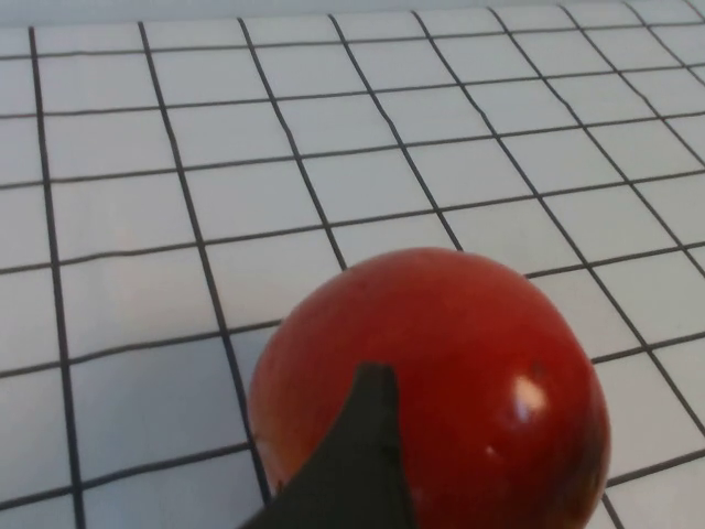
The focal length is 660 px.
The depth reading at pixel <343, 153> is 28.8 centimetres.
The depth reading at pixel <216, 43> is 32.6 centimetres.
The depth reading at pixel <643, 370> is 23.7 centimetres.
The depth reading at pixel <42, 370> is 20.7 centimetres.
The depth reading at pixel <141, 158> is 26.7 centimetres.
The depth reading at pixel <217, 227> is 25.0 centimetres.
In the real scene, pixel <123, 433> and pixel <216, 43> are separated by 20.5 centimetres, point to point.
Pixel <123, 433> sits 19.7 centimetres from the camera.
